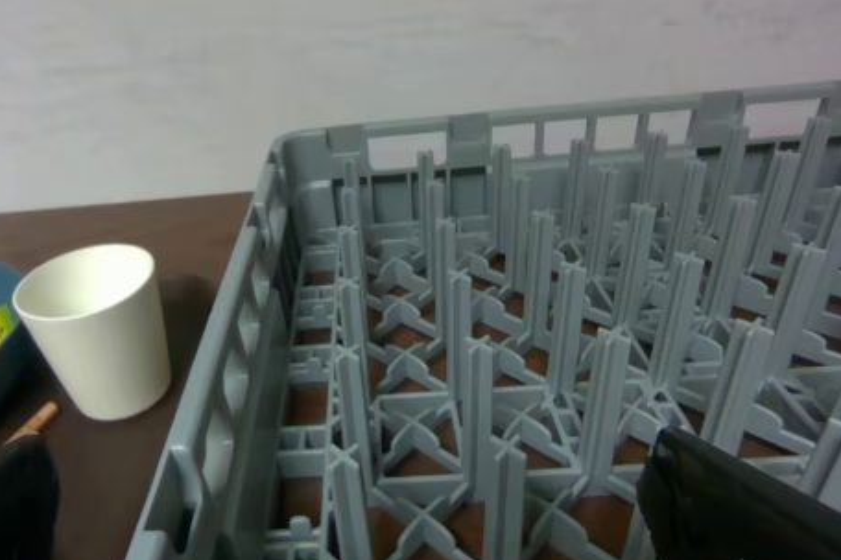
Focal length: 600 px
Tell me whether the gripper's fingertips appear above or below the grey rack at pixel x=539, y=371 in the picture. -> below
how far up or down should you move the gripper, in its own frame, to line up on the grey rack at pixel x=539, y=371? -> 5.0 inches down
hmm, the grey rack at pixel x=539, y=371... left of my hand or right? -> right
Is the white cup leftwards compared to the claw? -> yes
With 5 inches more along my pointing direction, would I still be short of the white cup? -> yes
